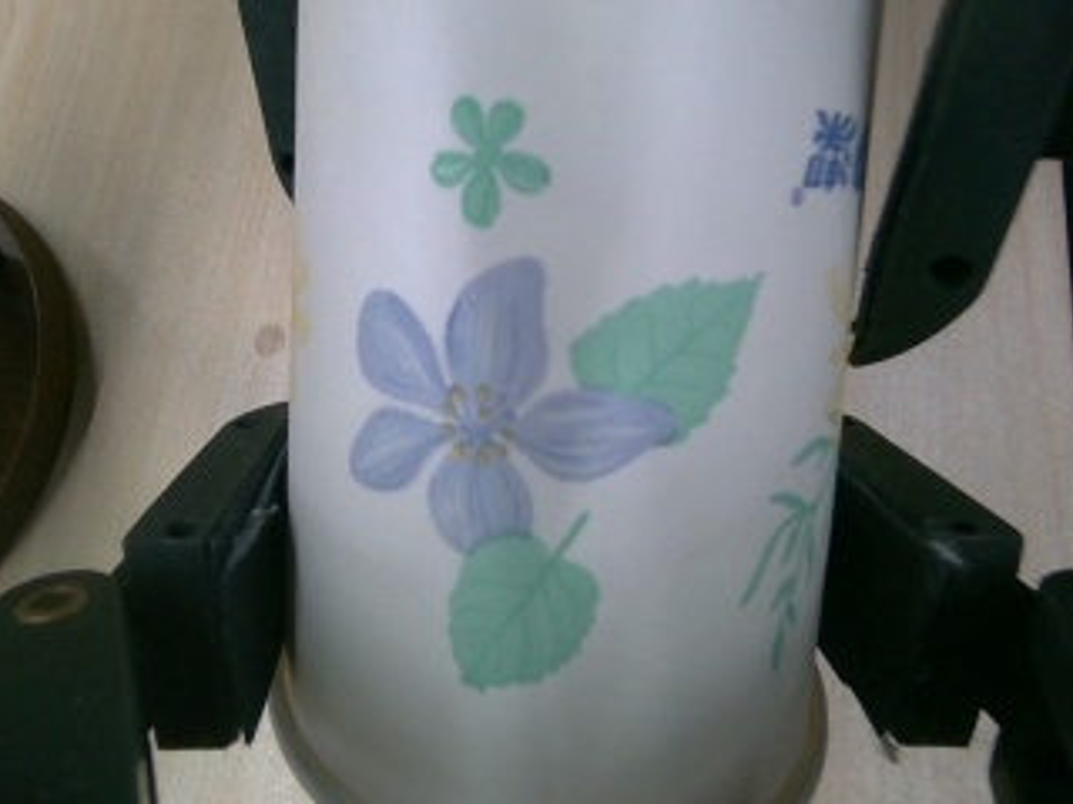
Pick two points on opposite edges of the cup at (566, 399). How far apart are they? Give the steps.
Real span ≈ 4.5 cm
Edges: (293, 390), (836, 409)
Span in pixels = √((836 - 293)² + (409 - 390)²) = 543 px
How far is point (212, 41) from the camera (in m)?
0.166
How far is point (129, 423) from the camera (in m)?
0.144
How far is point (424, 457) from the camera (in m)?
0.054
